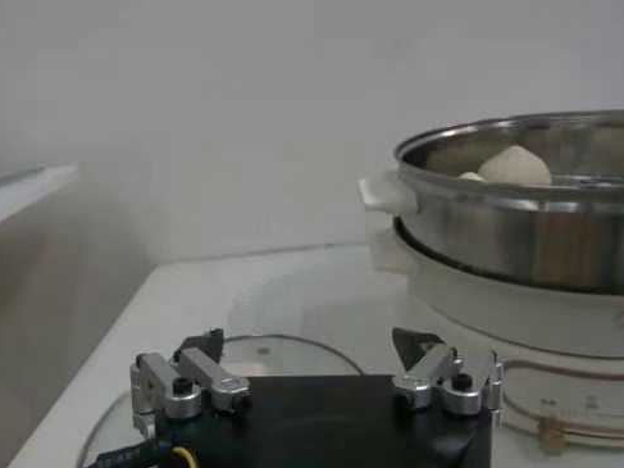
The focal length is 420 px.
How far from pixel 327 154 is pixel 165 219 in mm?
306

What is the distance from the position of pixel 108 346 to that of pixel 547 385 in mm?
499

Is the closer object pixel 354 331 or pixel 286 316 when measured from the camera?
pixel 354 331

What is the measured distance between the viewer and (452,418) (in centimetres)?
15.0

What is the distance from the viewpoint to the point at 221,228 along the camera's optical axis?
29.35 inches

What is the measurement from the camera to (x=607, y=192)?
26.0cm

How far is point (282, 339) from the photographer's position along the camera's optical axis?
509 mm

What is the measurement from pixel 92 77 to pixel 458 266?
24.19 inches

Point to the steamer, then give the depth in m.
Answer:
(552, 190), 0.271 m

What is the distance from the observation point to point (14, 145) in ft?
2.219

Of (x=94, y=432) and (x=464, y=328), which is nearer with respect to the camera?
(x=464, y=328)

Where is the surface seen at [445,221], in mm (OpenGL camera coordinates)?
(104, 10, -336)

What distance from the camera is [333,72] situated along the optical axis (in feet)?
2.130

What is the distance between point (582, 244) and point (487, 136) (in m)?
0.248

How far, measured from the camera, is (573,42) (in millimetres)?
643

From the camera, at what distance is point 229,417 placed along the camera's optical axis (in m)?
0.152

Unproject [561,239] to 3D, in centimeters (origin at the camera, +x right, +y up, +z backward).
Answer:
(16.1, -0.3, -28.0)
